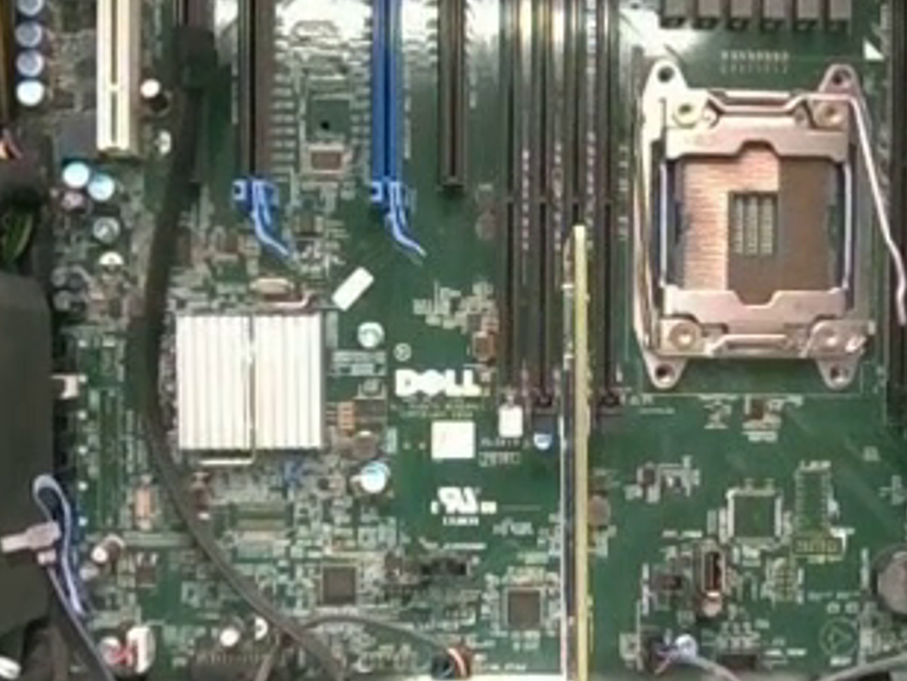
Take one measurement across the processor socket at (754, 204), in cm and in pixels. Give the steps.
True size ≈ 8.4 cm
Endpoints: (754, 92), (754, 359)
Size in pixels = 359 − 92 = 267 px
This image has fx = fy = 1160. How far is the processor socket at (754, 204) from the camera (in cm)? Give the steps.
Depth = focal length × true size ÷ size in pixels = 1160 × 8.4 ÷ 267 = 36.5 cm
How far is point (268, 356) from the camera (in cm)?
35.8
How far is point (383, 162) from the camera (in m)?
0.355
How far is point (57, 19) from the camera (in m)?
0.357
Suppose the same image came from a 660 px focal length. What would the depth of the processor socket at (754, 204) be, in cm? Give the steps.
Depth = focal length × true size ÷ size in pixels = 660 × 8.4 ÷ 267 = 20.8 cm
